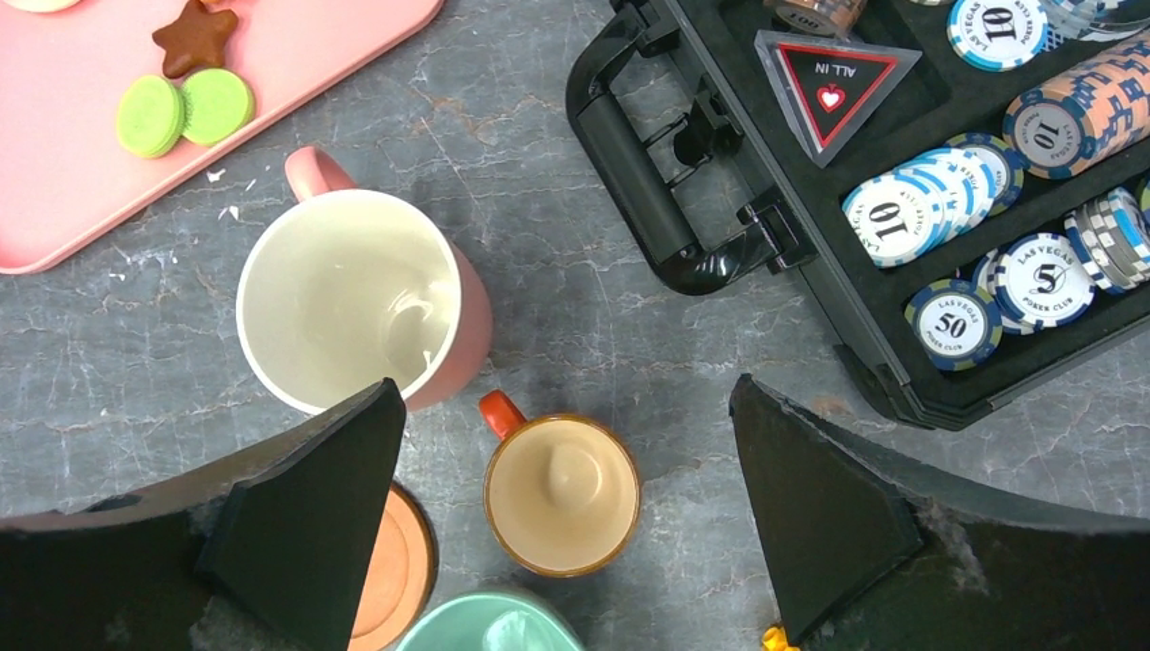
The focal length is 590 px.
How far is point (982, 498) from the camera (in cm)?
7.4
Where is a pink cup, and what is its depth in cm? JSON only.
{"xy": [353, 299], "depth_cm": 26.9}
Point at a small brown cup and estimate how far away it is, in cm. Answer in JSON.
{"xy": [560, 495], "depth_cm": 28.5}
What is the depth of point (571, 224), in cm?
30.9
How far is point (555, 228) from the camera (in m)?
0.31
